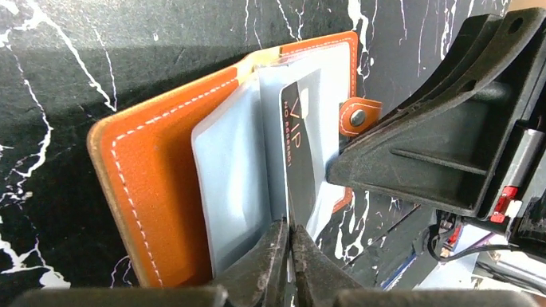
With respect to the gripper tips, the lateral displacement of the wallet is 3.7cm to the left.
